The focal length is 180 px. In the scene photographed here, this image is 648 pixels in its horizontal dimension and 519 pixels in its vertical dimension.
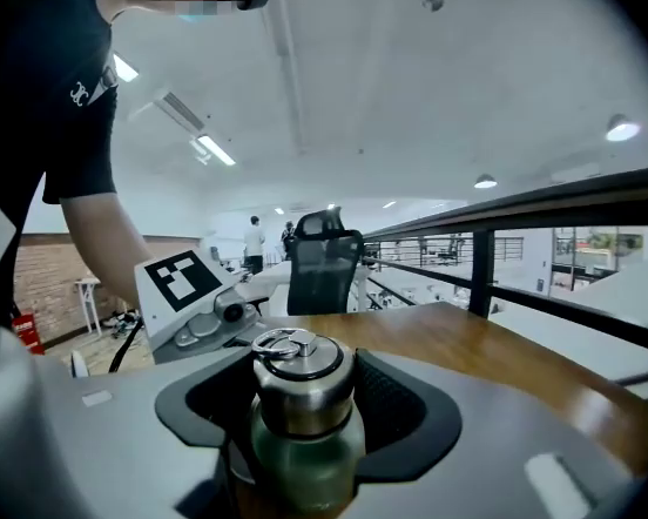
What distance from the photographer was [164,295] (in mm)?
95

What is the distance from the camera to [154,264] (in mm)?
101

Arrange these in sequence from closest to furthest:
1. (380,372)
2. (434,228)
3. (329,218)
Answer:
1. (380,372)
2. (434,228)
3. (329,218)

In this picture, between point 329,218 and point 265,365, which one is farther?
point 329,218

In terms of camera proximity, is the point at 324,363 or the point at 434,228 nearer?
the point at 324,363

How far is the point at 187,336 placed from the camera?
0.100m

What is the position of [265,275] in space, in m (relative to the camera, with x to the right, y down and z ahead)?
(-0.390, 0.106, 1.143)

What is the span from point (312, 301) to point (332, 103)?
3.290 m

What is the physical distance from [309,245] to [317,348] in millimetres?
1002

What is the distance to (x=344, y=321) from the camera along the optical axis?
1.335ft

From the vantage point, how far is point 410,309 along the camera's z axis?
45.9 cm

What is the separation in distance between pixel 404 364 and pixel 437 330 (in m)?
0.334

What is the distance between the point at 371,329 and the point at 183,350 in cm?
34.4

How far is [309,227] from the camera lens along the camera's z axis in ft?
3.545

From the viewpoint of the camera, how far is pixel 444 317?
1.266 feet

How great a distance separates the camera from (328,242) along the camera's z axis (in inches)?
39.77

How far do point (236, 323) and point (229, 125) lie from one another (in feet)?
12.710

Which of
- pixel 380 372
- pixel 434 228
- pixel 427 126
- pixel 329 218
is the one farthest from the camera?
pixel 427 126

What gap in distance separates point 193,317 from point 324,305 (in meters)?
0.870

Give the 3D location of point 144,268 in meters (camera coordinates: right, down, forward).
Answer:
(-0.132, 0.006, 0.094)

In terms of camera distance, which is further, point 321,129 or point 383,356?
point 321,129

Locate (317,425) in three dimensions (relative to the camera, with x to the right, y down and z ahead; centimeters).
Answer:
(-0.2, 9.7, 8.1)

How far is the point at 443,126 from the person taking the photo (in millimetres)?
2654
